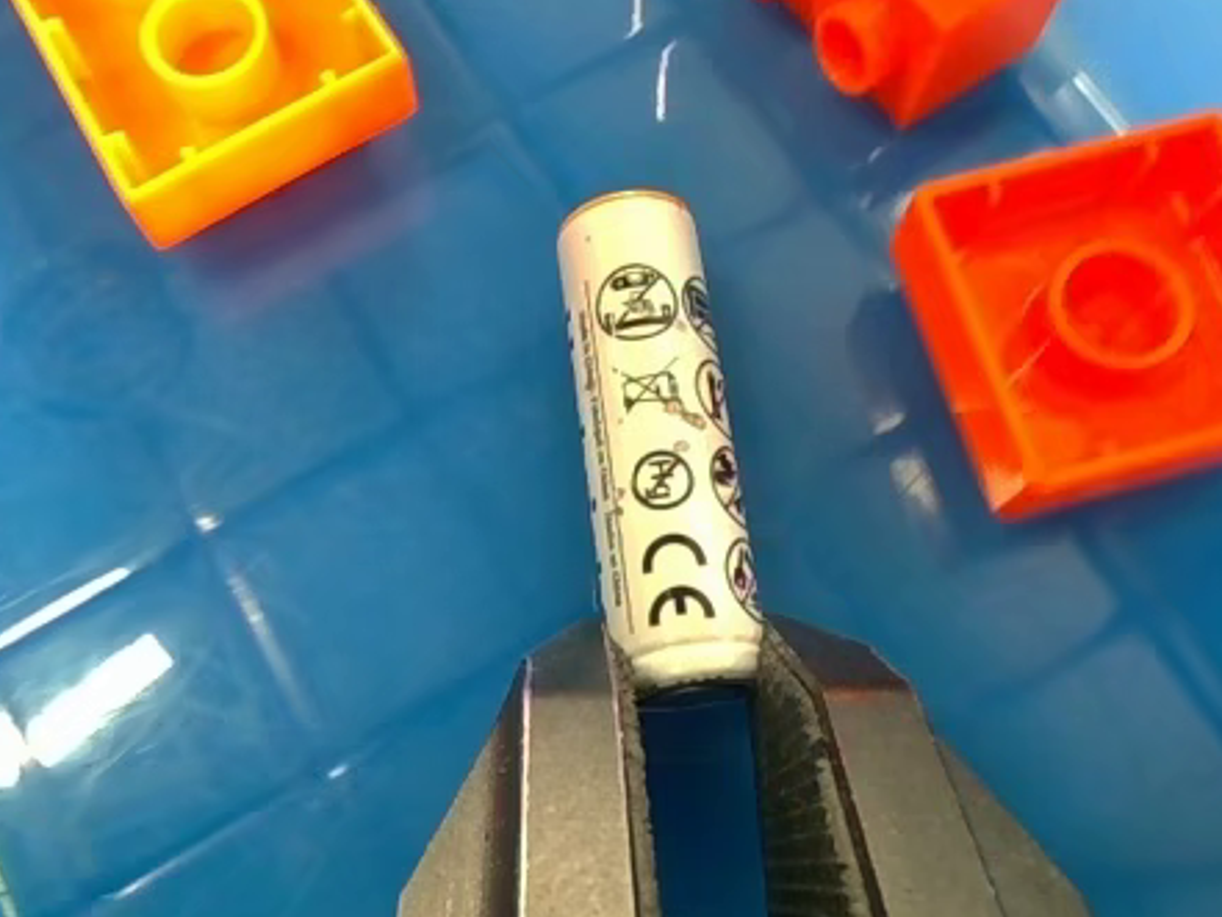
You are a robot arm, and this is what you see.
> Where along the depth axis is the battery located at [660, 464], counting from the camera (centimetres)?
9.9cm
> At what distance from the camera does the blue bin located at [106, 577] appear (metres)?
0.120m
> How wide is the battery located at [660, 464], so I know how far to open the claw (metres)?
0.013m
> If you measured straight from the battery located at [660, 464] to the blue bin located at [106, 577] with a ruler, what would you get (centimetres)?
6.3cm
